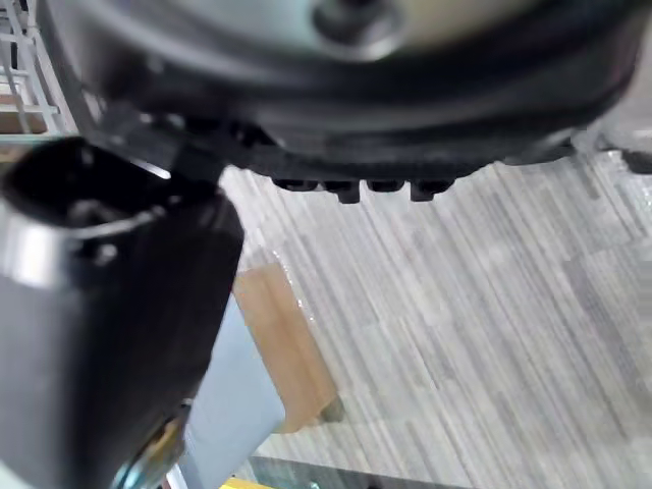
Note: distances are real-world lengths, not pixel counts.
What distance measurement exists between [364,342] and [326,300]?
0.174 m

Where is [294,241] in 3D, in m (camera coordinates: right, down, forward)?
(-0.134, -0.040, 1.072)

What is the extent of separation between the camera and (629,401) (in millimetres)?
632

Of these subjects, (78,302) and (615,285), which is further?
(615,285)

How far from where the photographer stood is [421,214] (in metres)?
0.804

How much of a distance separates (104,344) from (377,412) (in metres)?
1.012

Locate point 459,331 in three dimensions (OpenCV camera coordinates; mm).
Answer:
(320, 197, 784)

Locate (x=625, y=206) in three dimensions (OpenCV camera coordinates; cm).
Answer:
(52.2, -8.7, 54.8)

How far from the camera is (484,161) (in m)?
0.066

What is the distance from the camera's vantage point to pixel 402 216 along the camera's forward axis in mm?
836

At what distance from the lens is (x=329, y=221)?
38.54 inches

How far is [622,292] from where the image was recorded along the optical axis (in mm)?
593

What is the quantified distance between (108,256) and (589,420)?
953mm

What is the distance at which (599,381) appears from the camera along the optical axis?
0.653m

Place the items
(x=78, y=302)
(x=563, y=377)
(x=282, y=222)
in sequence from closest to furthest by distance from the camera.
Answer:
(x=78, y=302) → (x=563, y=377) → (x=282, y=222)

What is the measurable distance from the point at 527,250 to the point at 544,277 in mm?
66

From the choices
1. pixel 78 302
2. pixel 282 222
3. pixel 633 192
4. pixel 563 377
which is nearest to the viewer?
pixel 78 302

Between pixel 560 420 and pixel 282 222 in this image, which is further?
pixel 282 222

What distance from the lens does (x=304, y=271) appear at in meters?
1.093

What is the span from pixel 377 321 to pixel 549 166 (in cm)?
56.3

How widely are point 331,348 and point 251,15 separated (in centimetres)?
99.6

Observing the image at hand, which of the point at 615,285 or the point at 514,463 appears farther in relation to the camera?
the point at 514,463

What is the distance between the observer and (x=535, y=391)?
2.351 ft
